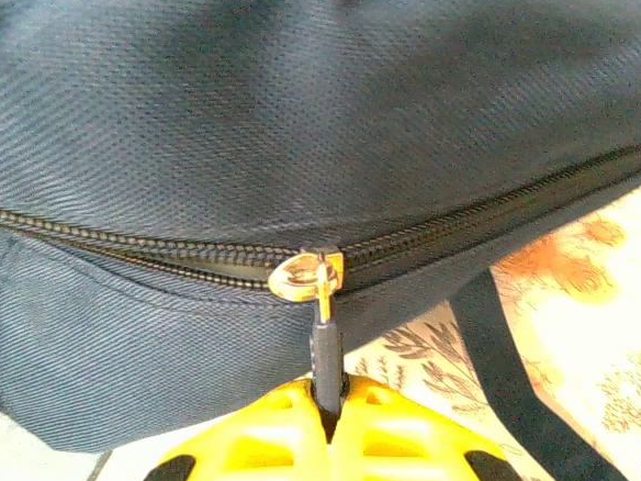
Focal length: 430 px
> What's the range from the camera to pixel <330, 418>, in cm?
8
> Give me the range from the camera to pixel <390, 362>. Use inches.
9
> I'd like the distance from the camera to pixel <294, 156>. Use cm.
8
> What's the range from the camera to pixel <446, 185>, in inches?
3
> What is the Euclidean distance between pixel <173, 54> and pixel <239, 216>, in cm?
3
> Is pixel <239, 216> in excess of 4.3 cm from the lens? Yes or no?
Yes.
